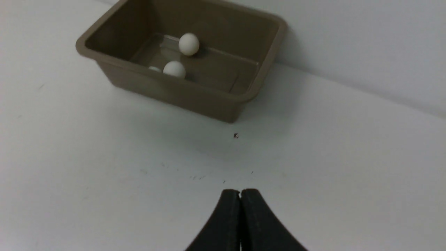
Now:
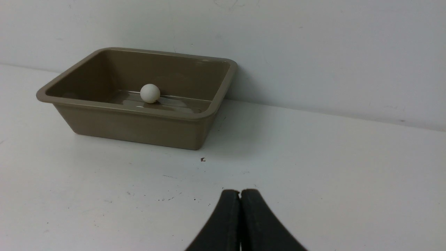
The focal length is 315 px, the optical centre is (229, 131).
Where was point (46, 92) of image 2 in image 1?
[86, 43]
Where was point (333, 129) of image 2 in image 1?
[377, 117]
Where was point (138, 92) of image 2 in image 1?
[176, 41]
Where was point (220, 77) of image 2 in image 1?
[266, 39]
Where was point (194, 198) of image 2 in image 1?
[224, 179]
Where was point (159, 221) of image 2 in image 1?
[190, 198]
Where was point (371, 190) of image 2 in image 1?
[402, 196]
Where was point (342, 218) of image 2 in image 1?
[366, 223]
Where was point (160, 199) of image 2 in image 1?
[192, 174]
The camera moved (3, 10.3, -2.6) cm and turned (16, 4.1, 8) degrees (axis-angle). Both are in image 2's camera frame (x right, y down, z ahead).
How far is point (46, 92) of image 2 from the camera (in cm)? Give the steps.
Match in image 1: (86, 43)
Lens distortion: small
Corrected for the turn = (86, 43) rotated by (-16, -4.1, -8) degrees = (58, 154)
Shift in y = 154 - 92 = 62 px
Pixels from centre = 154 - 131 = 23 px
Depth = (focal length * move down - pixels from centre * move ahead) / shift = (315 * 10.3 - 23 * (-2.6)) / 62 = (3244.5 - (-59.8)) / 62 = 3304.3 / 62 = 53.3 cm
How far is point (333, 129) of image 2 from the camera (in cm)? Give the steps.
Match in image 1: (377, 117)
Lens distortion: small
Corrected for the turn = (377, 117) rotated by (-16, -4.1, -8) degrees = (355, 186)
Shift in y = 186 - 129 = 57 px
Pixels from centre = 186 - 131 = 55 px
Depth = (focal length * move down - pixels from centre * move ahead) / shift = (315 * 10.3 - 55 * (-2.6)) / 57 = (3244.5 - (-143)) / 57 = 3387.5 / 57 = 59.4 cm
